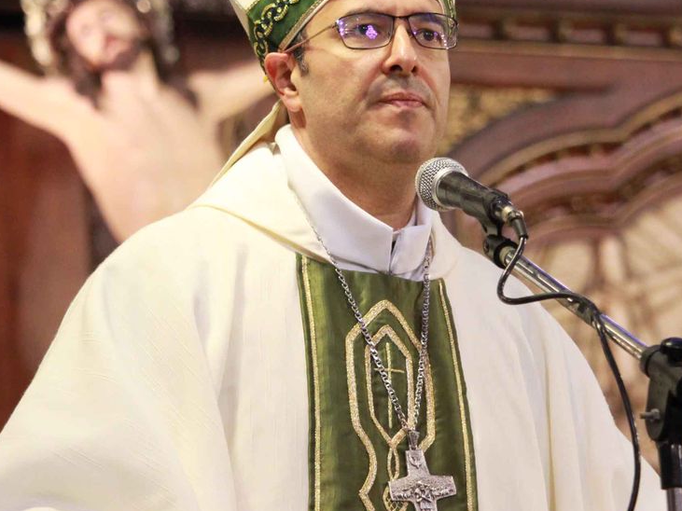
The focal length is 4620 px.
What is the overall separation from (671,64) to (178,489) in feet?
24.4

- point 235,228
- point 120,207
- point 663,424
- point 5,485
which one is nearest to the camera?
point 663,424

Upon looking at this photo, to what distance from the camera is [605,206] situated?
13.3 metres

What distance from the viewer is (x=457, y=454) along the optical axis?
6956mm

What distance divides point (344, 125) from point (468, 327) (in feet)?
1.67

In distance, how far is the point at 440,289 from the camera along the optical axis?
24.1 ft

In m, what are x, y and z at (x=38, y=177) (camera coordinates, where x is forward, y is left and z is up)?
(12.18, 0.79, 0.20)

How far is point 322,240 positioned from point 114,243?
4.95m

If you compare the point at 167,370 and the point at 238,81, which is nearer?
the point at 167,370

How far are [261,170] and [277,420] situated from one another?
26.2 inches

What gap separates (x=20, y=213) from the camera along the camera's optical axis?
12163 millimetres

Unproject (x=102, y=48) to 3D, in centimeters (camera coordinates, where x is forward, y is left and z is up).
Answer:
(1207, 62, 54)

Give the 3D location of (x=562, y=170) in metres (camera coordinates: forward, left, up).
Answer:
(13.14, -0.63, 0.24)

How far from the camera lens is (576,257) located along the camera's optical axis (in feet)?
43.3

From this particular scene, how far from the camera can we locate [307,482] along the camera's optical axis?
6645mm

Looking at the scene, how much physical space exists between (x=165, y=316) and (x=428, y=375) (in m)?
0.66

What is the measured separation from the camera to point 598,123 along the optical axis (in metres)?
13.2

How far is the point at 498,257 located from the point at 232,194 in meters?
1.84

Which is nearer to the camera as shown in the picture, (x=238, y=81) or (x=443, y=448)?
(x=443, y=448)

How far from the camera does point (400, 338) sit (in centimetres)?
718

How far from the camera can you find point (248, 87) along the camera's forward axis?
40.5 ft

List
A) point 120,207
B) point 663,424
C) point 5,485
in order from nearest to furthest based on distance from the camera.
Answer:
point 663,424 < point 5,485 < point 120,207
